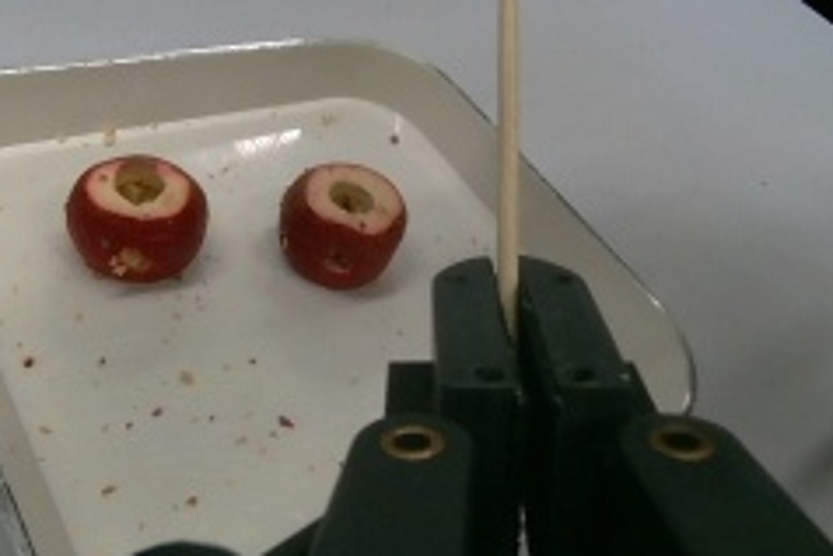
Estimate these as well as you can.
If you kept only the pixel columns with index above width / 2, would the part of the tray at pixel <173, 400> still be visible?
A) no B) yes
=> A
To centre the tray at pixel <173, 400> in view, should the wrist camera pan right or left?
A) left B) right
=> A
